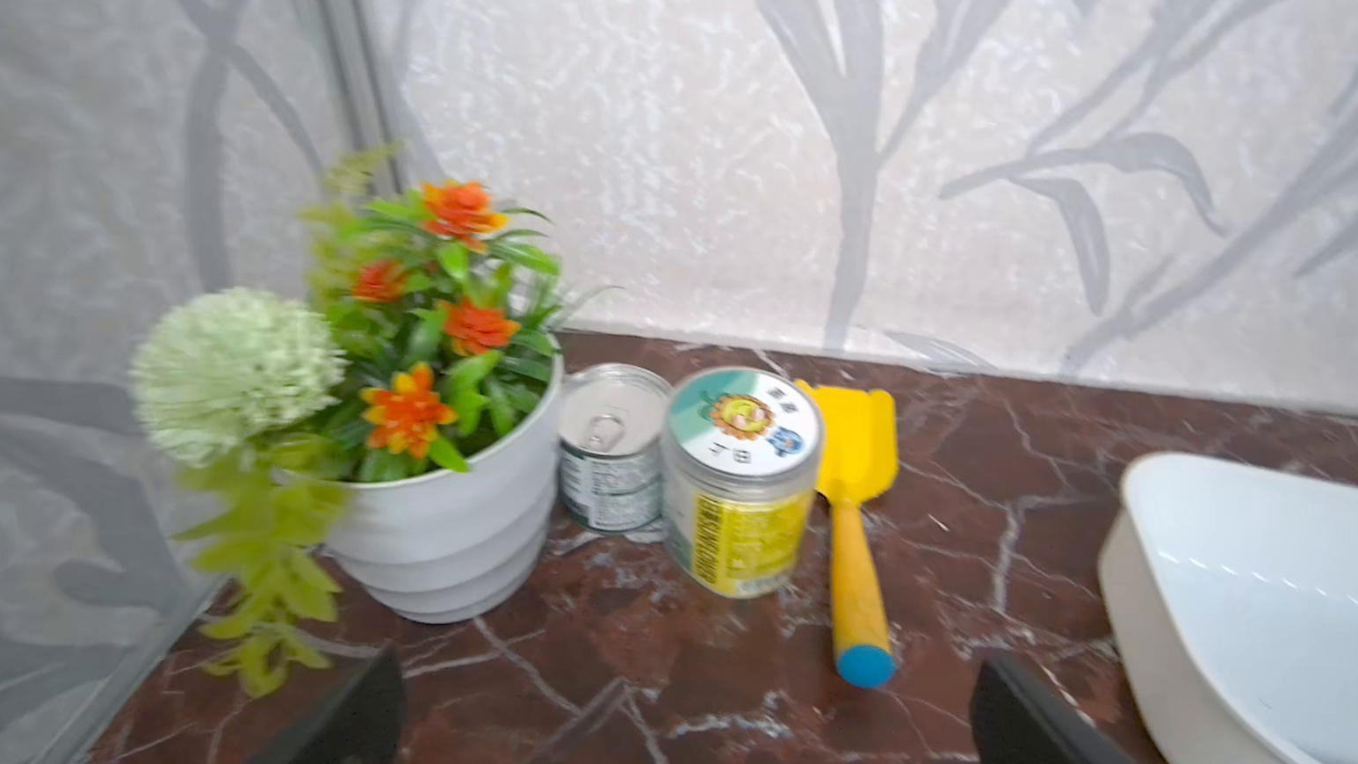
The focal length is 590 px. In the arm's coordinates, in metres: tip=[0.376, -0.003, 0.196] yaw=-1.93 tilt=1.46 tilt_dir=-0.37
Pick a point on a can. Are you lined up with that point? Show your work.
Can: at (745, 428)
Going straight down, the gripper lands: below the picture
Offset right in the picture ~ 0.035 m
Offset up in the picture ~ 0.177 m
Picture right, in the arm's axes = (cos(yaw), sin(yaw)) = (cos(-1.93), sin(-1.93)) = (-0.352, -0.936)
Picture up, in the arm's axes = (-sin(yaw), cos(yaw)) = (0.936, -0.352)
Move = offset right * picture right + offset up * picture up = 0.035 * (-0.352, -0.936) + 0.177 * (0.936, -0.352) = (0.153, -0.095) m
Goal = tip + move = (0.376, -0.003) + (0.153, -0.095) = (0.529, -0.098) m
Distance to move = sqrt(0.153**2 + (-0.095)**2) = 0.180 m
Lined up (within 0.02 m)? 0.180 >= 0.02, so no
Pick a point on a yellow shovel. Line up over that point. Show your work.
Yellow shovel: at (862, 461)
Going straight down, the gripper lands: below the picture
Offset right in the picture ~ 0.124 m
Offset up in the picture ~ 0.233 m
Picture right, in the arm's axes = (cos(yaw), sin(yaw)) = (cos(-1.93), sin(-1.93)) = (-0.352, -0.936)
Picture up, in the arm's axes = (-sin(yaw), cos(yaw)) = (0.936, -0.352)
Move = offset right * picture right + offset up * picture up = 0.124 * (-0.352, -0.936) + 0.233 * (0.936, -0.352) = (0.174, -0.198) m
Goal = tip + move = (0.376, -0.003) + (0.174, -0.198) = (0.550, -0.201) m
Distance to move = sqrt(0.174**2 + (-0.198)**2) = 0.264 m
Lined up already (within 0.02 m)? 0.264 >= 0.02, so no
